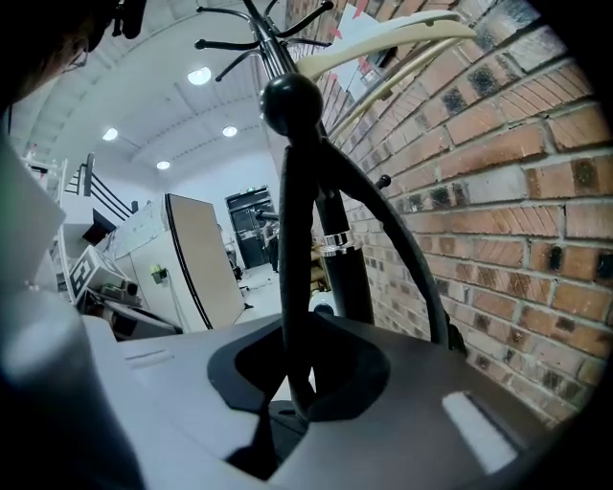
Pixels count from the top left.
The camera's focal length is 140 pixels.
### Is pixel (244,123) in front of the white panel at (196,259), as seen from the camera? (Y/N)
N

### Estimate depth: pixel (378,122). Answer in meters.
0.342 m

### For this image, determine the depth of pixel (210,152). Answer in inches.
189.0 in

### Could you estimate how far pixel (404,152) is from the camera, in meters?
0.311 m

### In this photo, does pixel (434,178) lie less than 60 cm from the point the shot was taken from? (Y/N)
Y

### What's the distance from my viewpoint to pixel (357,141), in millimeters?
477 mm

